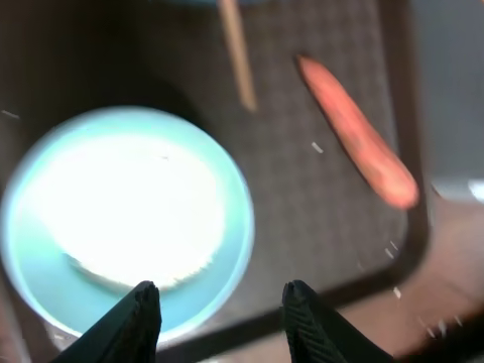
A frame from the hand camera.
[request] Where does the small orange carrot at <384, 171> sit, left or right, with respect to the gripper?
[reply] Right.
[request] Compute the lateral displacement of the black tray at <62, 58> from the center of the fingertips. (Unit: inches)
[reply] Left: 3.5 in.
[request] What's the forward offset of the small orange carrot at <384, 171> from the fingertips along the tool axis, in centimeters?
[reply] 13.3 cm.
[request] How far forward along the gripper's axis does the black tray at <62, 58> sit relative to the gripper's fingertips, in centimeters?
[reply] 12.9 cm.
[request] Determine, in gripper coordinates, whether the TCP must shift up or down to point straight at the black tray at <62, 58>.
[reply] Up.
